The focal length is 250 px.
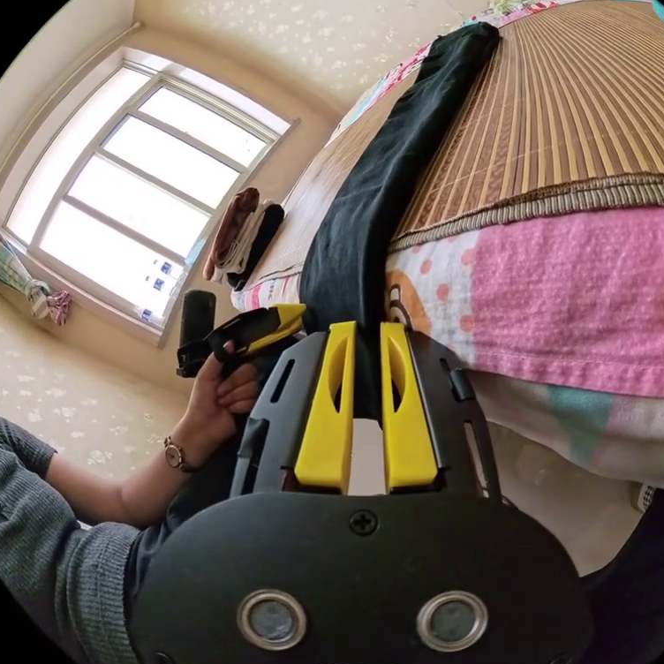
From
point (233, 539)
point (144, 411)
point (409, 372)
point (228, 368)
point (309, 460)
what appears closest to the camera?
point (233, 539)

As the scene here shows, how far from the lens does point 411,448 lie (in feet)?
0.208

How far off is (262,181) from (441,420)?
1.893 m

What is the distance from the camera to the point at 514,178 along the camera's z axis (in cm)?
8.7

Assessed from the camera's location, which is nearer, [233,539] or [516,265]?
[233,539]

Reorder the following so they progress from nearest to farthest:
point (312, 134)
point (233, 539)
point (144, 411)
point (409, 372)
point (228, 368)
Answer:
point (233, 539) < point (409, 372) < point (228, 368) < point (144, 411) < point (312, 134)

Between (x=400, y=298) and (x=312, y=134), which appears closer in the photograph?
(x=400, y=298)

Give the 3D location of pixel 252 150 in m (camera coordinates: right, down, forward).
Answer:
(-0.682, -1.442, 1.647)

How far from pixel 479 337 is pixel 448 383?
0.122 feet

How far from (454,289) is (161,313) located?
183.9 centimetres

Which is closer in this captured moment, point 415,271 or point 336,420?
point 336,420

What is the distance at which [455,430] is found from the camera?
66 mm

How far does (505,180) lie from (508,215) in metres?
0.029

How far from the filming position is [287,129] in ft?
4.933

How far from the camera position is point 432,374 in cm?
8.5

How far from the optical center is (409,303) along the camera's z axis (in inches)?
5.39

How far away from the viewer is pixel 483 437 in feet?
0.206

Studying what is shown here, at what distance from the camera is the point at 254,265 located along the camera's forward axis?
0.869 m

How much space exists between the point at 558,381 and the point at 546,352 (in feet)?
0.044

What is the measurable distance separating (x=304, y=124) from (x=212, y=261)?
5.049ft

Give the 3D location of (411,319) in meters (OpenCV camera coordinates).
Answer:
(0.045, -0.007, 0.137)

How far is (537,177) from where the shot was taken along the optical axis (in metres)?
0.074

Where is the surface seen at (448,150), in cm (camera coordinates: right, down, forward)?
(9.0, -14.8, 15.5)
